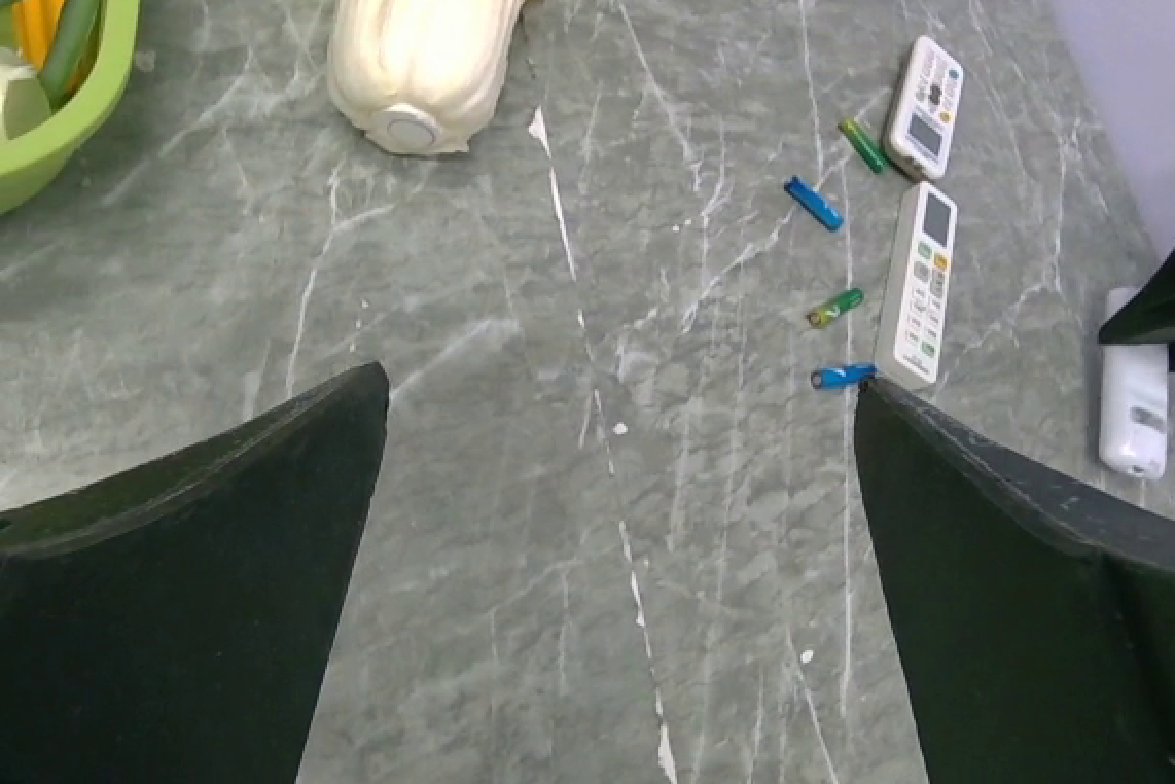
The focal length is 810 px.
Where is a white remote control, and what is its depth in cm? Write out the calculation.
Position in the image: (910, 336)
Edge pixels: (887, 280), (946, 290)
Apparent size = √((946 - 887)² + (290 - 280)²) = 60 px
Physical size ≈ 3.9 cm
Distance from the camera = focal length × physical size / apparent size = 810 × 3.9 / 60 = 52.6 cm
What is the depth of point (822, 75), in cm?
56.8
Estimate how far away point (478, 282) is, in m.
0.373
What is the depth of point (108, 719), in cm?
7.0
